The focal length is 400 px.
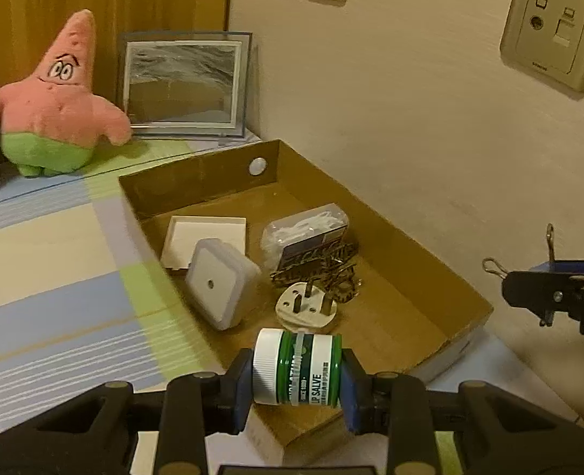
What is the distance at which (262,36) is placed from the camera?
580 millimetres

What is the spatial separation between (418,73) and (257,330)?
0.968 ft

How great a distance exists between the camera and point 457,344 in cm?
28.9

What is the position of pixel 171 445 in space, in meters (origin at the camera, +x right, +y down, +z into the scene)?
(-0.023, 0.039, 0.067)

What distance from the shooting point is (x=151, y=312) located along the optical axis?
1.154 ft

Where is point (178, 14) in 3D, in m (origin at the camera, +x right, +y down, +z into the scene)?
(-0.193, -0.381, 0.591)

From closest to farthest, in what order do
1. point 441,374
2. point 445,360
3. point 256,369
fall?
point 256,369 < point 445,360 < point 441,374

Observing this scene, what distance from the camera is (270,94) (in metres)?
0.61

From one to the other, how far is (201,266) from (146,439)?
15.2 centimetres

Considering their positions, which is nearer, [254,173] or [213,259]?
[213,259]

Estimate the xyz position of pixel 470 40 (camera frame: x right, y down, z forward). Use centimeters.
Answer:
(16.0, -18.1, 30.9)

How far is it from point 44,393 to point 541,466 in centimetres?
33.9

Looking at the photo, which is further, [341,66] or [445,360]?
[341,66]

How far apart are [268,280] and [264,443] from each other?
18.7 centimetres

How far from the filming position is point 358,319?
0.37 metres

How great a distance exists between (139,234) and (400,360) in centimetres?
26.2

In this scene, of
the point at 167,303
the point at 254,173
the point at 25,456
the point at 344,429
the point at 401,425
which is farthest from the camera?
the point at 254,173

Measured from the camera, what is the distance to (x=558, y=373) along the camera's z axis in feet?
1.01

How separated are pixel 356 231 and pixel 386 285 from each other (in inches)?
2.64

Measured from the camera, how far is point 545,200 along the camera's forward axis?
11.57 inches

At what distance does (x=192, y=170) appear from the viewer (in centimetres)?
46.0

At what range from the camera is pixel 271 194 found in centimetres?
51.7

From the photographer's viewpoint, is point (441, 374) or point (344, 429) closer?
point (344, 429)
